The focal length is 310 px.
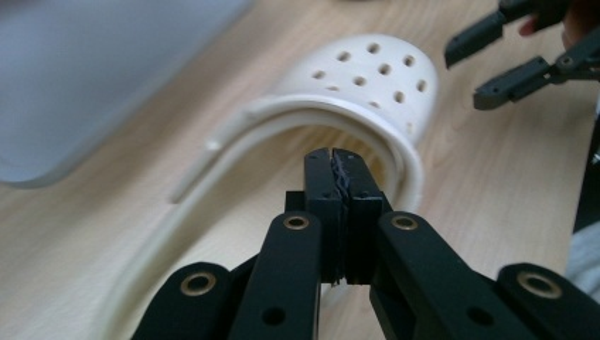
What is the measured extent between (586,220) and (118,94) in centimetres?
40.5

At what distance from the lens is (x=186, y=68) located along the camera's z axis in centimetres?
23.5

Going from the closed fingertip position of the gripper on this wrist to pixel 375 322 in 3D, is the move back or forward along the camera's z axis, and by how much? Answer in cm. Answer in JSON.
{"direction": "forward", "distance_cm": 7.7}

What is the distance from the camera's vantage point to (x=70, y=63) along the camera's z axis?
0.676 feet

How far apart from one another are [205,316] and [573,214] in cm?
32.7

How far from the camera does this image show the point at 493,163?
264mm

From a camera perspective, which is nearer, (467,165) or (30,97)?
(30,97)

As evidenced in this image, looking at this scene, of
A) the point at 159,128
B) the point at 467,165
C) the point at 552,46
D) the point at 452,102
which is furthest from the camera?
the point at 552,46

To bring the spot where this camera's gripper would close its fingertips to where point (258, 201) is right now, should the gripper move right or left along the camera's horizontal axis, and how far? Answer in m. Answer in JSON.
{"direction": "left", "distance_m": 0.038}

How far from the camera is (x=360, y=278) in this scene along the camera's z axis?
83 mm

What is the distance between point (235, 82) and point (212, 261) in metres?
0.135

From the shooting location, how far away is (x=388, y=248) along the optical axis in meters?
0.067

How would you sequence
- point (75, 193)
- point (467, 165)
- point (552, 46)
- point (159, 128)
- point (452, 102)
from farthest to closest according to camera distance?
point (552, 46), point (452, 102), point (467, 165), point (159, 128), point (75, 193)

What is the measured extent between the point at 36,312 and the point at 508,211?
12.66 inches

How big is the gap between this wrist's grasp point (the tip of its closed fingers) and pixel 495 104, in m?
0.146

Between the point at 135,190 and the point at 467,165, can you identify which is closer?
the point at 135,190

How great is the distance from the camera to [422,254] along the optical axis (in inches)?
2.46

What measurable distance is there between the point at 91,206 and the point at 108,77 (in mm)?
89

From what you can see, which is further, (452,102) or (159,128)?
(452,102)

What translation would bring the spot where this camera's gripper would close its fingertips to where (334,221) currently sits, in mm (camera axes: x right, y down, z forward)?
(-1, 7, -33)

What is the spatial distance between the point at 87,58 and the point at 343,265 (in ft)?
0.746

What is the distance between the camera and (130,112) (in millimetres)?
209

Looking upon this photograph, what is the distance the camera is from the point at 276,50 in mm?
262

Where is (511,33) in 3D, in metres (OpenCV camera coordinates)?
(0.245, -0.156, 0.349)

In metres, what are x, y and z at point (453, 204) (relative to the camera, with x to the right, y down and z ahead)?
(0.121, 0.028, 0.238)

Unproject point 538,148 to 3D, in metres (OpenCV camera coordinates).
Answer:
(0.224, -0.020, 0.284)

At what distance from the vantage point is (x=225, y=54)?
0.248 metres
